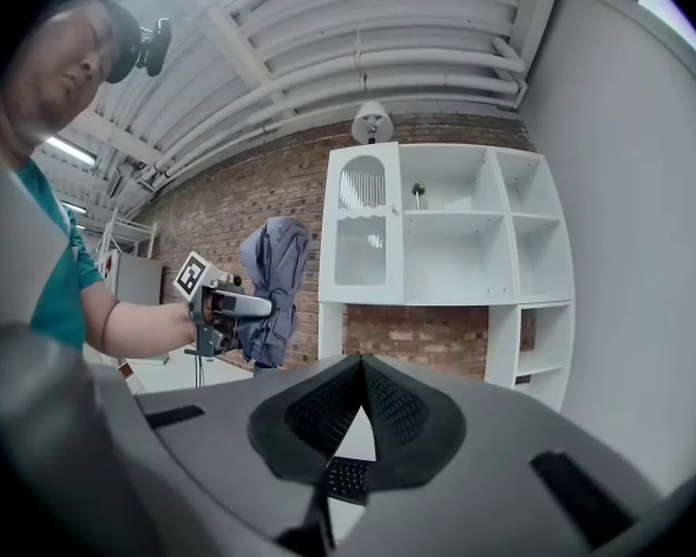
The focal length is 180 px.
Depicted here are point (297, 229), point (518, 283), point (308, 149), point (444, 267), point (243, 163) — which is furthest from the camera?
point (243, 163)

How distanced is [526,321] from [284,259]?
1.111m

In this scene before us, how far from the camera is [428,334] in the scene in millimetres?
818

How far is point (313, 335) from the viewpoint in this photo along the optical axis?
988mm

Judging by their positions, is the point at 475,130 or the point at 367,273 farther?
the point at 475,130

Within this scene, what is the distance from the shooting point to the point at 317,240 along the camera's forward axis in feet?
3.378

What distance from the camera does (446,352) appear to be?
785 millimetres

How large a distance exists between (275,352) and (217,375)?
45.78 inches

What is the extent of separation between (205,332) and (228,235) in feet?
4.342

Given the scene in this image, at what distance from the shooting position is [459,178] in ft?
2.471

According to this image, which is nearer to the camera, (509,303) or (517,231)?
(509,303)

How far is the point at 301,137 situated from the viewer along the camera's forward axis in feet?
3.869

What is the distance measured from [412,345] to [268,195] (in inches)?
52.96

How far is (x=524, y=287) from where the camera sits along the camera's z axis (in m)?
0.633

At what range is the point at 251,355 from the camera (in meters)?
0.231

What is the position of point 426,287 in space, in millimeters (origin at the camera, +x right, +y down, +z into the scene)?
(361, 43, 779)

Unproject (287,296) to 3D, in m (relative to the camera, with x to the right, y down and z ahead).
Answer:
(-0.089, 0.027, 0.258)

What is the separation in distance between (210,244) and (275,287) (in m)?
1.549

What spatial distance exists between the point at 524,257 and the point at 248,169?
202.5cm

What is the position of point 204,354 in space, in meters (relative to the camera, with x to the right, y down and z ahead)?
(-0.228, 0.121, 0.235)

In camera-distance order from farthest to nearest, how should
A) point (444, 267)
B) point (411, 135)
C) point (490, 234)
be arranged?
1. point (411, 135)
2. point (444, 267)
3. point (490, 234)

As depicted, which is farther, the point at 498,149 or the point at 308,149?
the point at 308,149

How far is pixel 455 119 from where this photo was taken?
0.858 m
